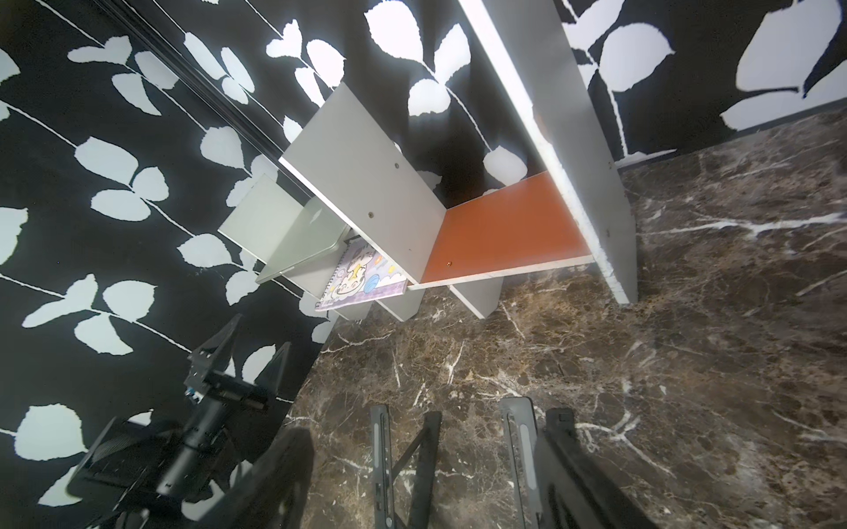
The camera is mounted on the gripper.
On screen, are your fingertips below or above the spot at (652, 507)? above
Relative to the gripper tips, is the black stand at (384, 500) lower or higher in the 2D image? lower
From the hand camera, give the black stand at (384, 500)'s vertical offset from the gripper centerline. 0.286 m down
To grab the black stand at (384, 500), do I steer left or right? left
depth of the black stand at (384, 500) approximately 0.343 m
